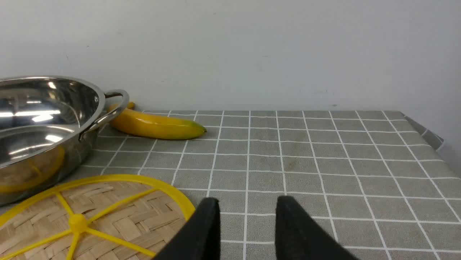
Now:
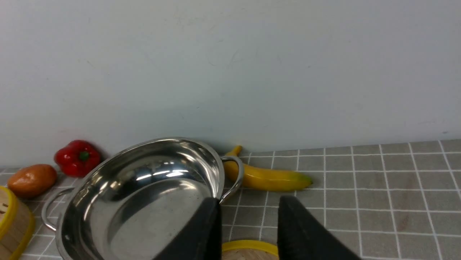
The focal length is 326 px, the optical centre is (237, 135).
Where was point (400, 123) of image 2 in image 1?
[295, 89]
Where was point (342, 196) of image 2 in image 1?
[235, 145]
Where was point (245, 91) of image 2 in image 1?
[144, 32]
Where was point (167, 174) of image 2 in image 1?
[33, 118]
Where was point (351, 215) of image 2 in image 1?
[241, 159]
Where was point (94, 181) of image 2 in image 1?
out of view
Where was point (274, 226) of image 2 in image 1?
[157, 168]
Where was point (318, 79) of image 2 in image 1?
[221, 29]
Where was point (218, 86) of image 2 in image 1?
[114, 21]
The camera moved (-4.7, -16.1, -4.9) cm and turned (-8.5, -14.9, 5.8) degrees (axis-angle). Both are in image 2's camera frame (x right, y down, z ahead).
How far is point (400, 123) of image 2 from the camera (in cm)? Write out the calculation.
Same point in image 1: (295, 89)
Lens distortion: small
Without the rotation = (295, 89) rotated by (8.5, 14.9, -5.8) degrees = (384, 21)
Parallax in y = 21 - 123 = -102 px
Pixels from centre = 21 - 135 = -114 px
Depth = (focal length * move down - pixels from centre * move ahead) / parallax = (326 * (-16.1) - (-114) * (-4.9)) / (-102) = (-5248.6 - 558.6) / (-102) = -5807.2 / (-102) = 56.9 cm
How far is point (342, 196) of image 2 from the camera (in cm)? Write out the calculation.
Same point in image 1: (235, 145)
Lens distortion: small
Without the rotation = (235, 145) rotated by (8.5, 14.9, -5.8) degrees = (320, 91)
Parallax in y = 91 - 196 = -105 px
Pixels from centre = 91 - 135 = -44 px
Depth = (focal length * move down - pixels from centre * move ahead) / parallax = (326 * (-16.1) - (-44) * (-4.9)) / (-105) = (-5248.6 - 215.6) / (-105) = -5464.2 / (-105) = 52.0 cm
